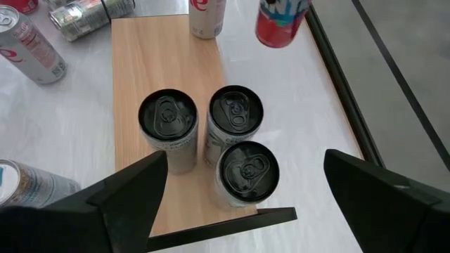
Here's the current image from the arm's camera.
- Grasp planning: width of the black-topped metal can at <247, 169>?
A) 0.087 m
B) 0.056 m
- B)
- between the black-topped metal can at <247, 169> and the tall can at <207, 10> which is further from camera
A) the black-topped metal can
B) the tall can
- B)
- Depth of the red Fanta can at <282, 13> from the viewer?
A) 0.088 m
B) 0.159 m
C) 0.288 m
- C)
